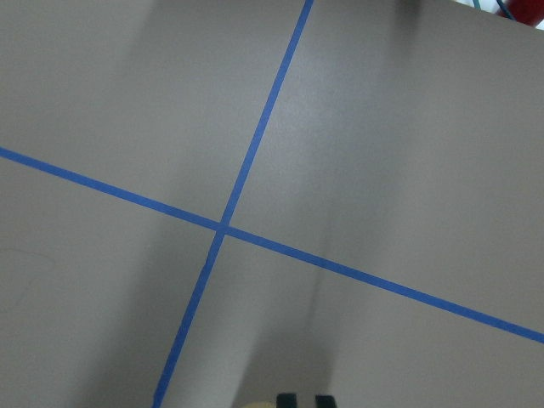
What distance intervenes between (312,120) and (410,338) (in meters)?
0.27

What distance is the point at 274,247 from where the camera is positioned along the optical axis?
0.44 metres

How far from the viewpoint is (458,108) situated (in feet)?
1.63

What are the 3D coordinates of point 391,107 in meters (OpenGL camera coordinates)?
(0.148, 0.119, -0.490)

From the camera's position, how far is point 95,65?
1.568ft

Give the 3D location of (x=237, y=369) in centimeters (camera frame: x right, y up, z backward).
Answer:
(-3.6, -17.0, -40.2)

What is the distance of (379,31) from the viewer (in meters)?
0.52

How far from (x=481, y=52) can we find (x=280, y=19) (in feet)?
0.89

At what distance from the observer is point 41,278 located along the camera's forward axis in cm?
41.2

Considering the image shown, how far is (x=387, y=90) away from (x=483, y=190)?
0.17 meters

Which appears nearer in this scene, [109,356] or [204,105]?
[109,356]

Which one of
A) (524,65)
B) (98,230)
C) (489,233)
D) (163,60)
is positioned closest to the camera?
(98,230)

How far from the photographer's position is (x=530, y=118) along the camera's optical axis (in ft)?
1.64

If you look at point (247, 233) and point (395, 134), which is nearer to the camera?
point (247, 233)

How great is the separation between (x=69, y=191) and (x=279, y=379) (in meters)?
0.30

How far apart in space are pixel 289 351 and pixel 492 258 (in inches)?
9.99

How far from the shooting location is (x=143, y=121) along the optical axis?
1.519ft

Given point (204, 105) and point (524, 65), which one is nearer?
point (204, 105)

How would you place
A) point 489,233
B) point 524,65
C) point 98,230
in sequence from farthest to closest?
point 524,65 > point 489,233 > point 98,230

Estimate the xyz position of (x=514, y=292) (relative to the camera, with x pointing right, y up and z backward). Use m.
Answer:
(0.271, -0.101, -0.440)

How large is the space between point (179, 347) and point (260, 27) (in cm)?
39.6

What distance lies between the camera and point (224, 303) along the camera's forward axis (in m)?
0.42

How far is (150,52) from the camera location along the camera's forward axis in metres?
0.49
